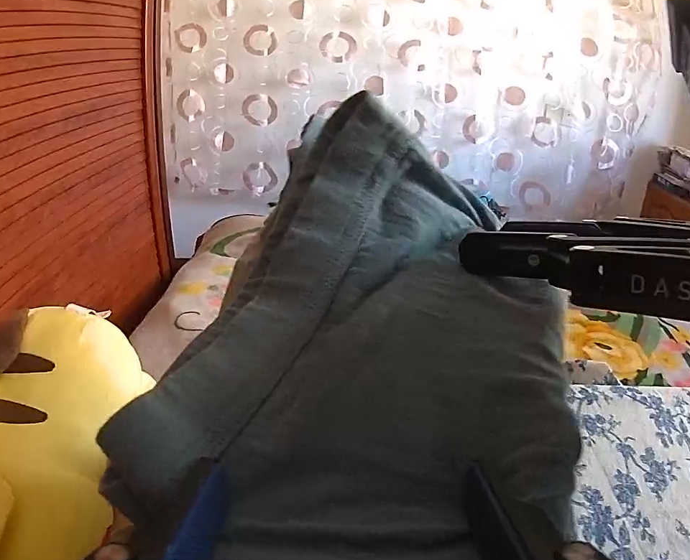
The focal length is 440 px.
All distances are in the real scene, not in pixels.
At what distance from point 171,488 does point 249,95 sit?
194.0cm

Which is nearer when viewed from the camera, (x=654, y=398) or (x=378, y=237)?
(x=378, y=237)

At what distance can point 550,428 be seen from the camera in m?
0.11

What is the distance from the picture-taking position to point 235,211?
6.675ft

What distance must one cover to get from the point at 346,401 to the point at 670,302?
10.6 cm

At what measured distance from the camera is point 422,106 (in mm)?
1805

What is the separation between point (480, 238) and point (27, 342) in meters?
0.48

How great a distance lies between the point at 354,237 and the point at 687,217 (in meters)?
2.10

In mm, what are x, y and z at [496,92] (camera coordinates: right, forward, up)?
(650, 1746, 848)

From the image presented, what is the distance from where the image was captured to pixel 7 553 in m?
0.25

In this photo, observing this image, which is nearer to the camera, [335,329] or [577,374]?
[335,329]

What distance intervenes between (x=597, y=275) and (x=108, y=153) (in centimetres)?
90.9

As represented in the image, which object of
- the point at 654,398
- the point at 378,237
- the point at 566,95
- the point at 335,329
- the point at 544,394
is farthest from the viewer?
the point at 566,95

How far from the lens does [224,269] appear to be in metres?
1.05

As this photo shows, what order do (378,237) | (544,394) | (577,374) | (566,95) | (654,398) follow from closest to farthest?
(544,394), (378,237), (654,398), (577,374), (566,95)

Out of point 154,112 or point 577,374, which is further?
point 154,112

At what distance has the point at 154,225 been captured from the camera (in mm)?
1063

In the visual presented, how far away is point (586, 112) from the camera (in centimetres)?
170.8

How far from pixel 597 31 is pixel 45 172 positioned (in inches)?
82.45

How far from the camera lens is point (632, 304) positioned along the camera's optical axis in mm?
118

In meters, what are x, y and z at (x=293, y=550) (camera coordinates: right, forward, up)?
(-0.012, 0.088, -0.062)

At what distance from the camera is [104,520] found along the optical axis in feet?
1.23

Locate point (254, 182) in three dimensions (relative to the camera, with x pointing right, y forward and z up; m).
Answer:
(-0.413, 1.973, 0.458)
